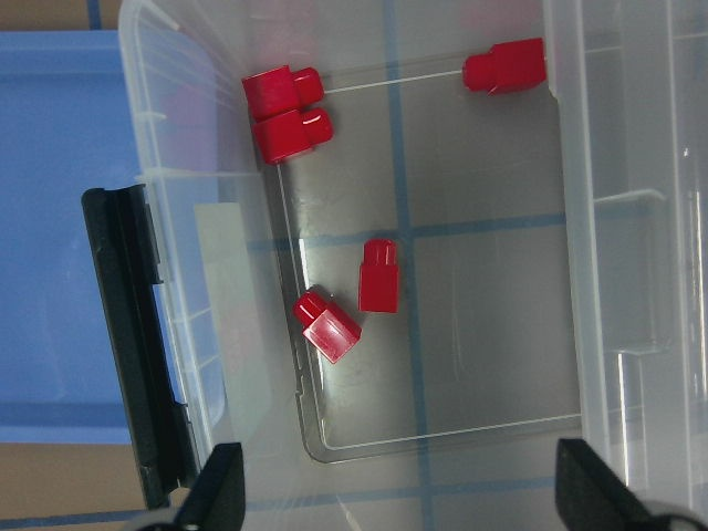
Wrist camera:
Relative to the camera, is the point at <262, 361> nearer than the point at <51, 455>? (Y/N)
Y.
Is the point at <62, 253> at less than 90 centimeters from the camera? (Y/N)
Y.
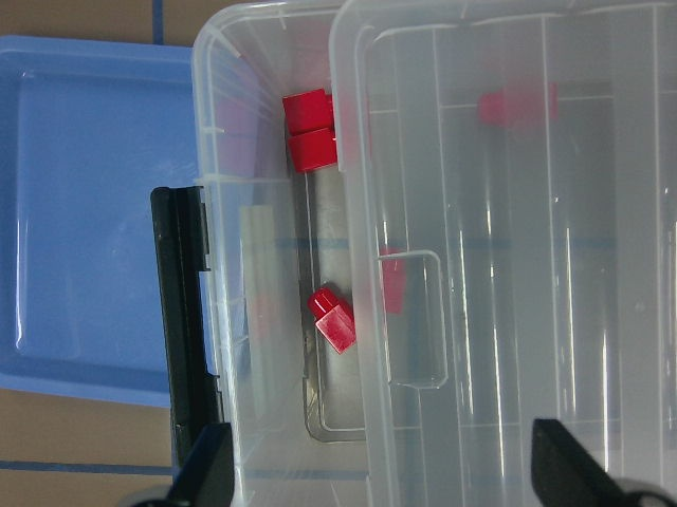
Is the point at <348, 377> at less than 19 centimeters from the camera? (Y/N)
N.
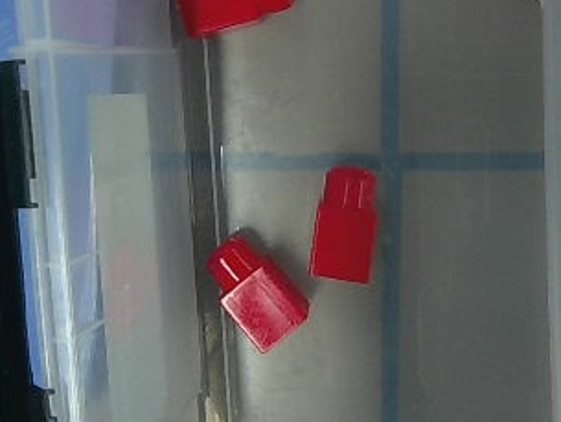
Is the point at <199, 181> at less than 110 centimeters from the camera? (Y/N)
Y.
